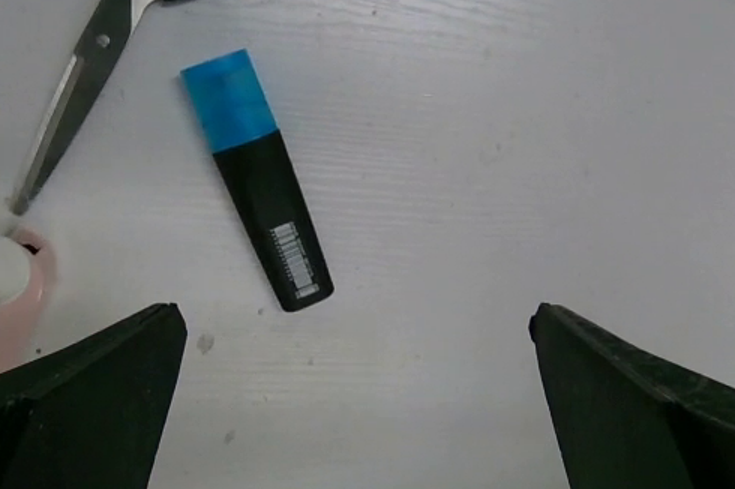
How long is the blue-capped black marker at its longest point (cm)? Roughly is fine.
10 centimetres

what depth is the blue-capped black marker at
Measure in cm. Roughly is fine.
22 centimetres

